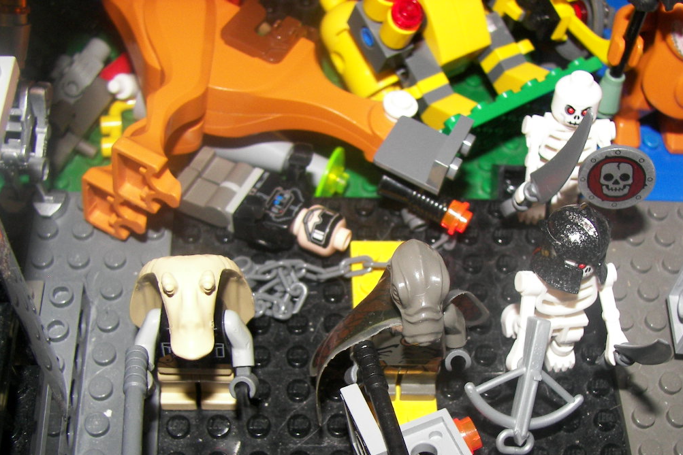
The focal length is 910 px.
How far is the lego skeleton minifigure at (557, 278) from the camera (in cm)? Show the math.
Opposite edges: (564, 206), (564, 371)
True size ≈ 3.3 cm
Size in the image = 371 - 206 = 165 px
Depth = focal length * true size / size in the image = 910 * 3.3 / 165 = 18.2 cm
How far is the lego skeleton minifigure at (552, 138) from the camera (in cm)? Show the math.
Opposite edges: (600, 87), (519, 217)
True size ≈ 3.4 cm
Size in the image = sqrt((600 - 519)^2 + (217 - 87)^2) = 153 px
Depth = focal length * true size / size in the image = 910 * 3.4 / 153 = 20.2 cm
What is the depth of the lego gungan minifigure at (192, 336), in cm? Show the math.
Opposite edges: (187, 255), (187, 409)
True size ≈ 2.8 cm
Size in the image = 409 - 255 = 154 px
Depth = focal length * true size / size in the image = 910 * 2.8 / 154 = 16.5 cm
